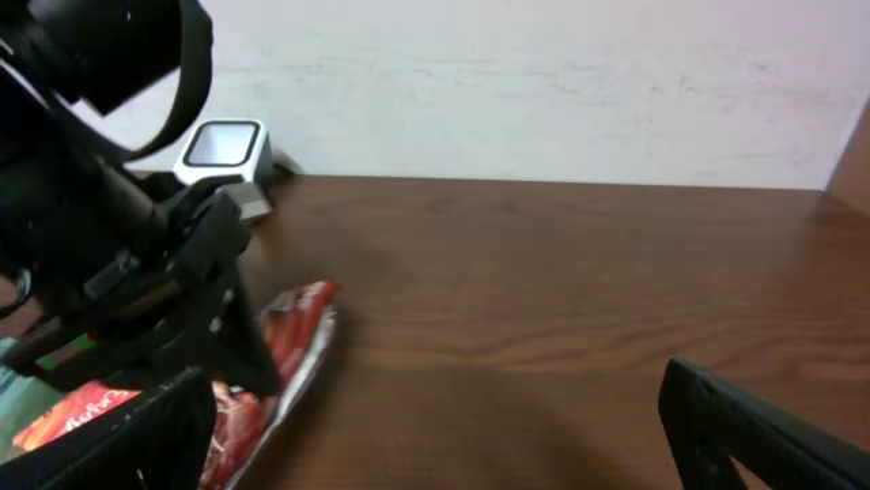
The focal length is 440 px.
How far to the left or right of where the gripper is pointing is the green packet at <29, 396> (mm)?
=> 230 mm left
How far forward is the green packet at <29, 396>, measured from the fingertips along where the gripper points (mm)?
=> 117 mm
